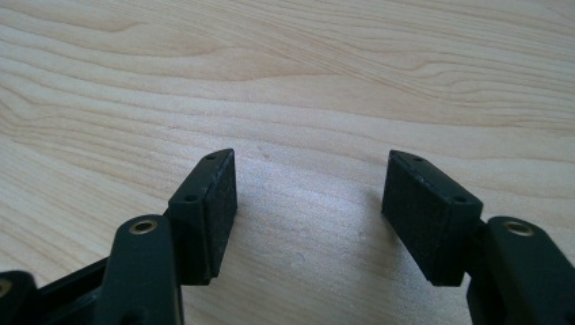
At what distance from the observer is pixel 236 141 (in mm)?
121

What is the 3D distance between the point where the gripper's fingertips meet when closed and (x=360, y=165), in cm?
2.1

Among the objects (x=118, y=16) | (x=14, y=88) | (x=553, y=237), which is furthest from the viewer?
(x=118, y=16)

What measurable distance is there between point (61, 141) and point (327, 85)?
0.378ft

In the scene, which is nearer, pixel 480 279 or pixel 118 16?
pixel 480 279

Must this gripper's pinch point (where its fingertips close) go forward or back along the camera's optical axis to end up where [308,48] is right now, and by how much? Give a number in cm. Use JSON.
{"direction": "forward", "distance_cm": 3.5}

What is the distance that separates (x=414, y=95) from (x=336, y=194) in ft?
0.205

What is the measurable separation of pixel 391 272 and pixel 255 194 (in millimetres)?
53

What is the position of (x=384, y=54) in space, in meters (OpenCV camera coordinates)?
(0.048, -0.053, 0.146)

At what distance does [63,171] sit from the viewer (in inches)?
4.48

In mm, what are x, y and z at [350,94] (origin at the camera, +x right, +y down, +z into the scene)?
(29, -31, 133)

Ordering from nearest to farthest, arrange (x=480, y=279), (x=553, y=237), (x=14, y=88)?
(x=480, y=279)
(x=553, y=237)
(x=14, y=88)

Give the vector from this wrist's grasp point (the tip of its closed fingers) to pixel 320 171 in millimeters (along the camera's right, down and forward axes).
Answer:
(4, -3, 2)

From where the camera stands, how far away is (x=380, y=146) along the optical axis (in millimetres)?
120

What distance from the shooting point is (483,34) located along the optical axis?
0.155 meters

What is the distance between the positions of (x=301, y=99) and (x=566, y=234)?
0.110 meters

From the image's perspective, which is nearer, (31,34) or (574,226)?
(574,226)

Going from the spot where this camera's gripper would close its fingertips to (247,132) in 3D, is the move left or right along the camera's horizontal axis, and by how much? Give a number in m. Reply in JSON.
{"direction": "left", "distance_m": 0.025}

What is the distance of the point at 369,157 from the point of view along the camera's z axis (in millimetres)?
117

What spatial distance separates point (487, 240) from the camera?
6.2cm

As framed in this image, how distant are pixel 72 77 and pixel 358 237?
146 mm

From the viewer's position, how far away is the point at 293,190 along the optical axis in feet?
0.361

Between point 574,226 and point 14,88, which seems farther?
point 14,88

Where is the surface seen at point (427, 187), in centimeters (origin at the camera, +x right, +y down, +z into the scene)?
(3.4, 0.6, 7.2)

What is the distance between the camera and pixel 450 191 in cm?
6.8

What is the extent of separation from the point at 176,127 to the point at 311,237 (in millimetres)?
71

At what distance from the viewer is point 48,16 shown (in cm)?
15.8
